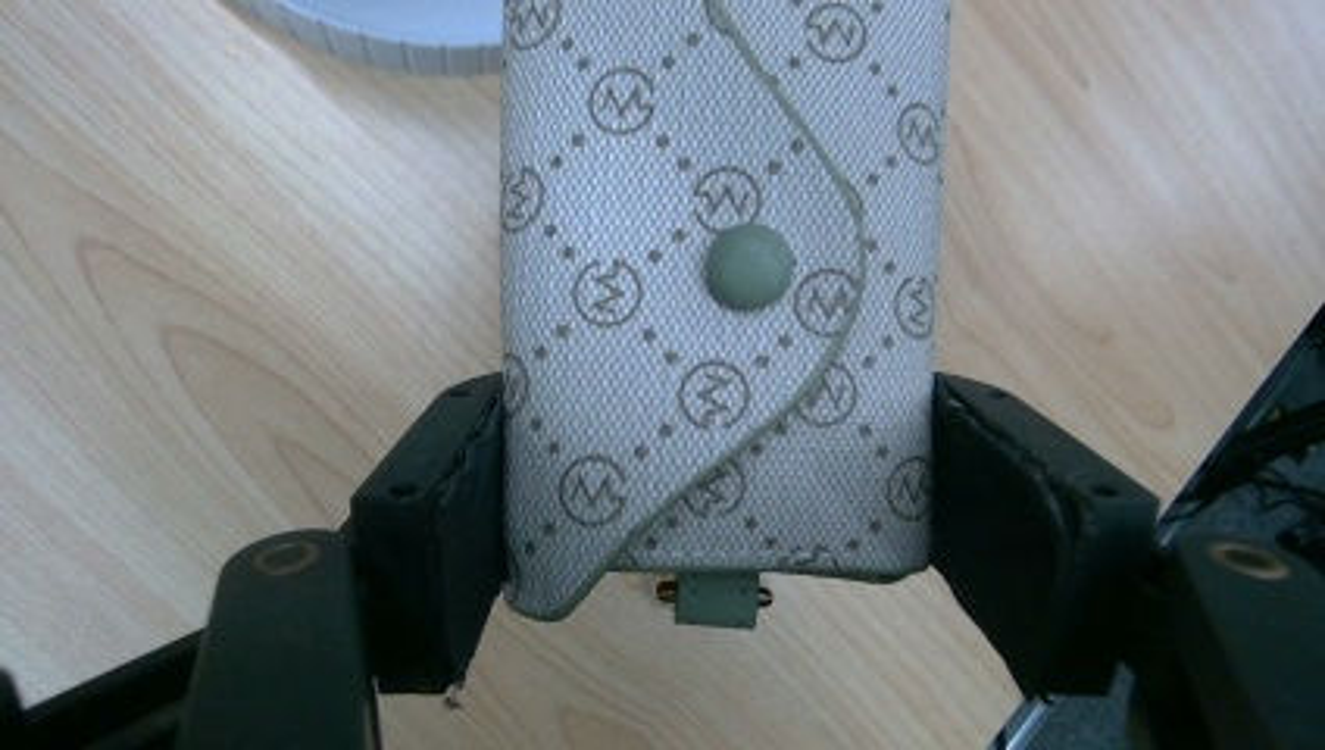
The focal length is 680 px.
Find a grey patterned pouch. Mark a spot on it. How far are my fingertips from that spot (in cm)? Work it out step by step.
Where the fingertips would meet: pixel (715, 414), depth ≈ 11.2 cm
Grey patterned pouch: pixel (723, 123), depth ≈ 8.2 cm
Ahead = object depth - fingertip depth = 8.2 - 11.2 = -3.0 cm
Right of the fingertips ≈ -0.1 cm
Down from the fingertips ≈ -3.7 cm
Straight-line distance = √(ahead² + right² + down²) = √((-3.0)² + (-0.1)² + (-3.7)²) = 4.8 cm
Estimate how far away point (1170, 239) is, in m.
0.255
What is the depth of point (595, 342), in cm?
8.3
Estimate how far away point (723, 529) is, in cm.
8.5
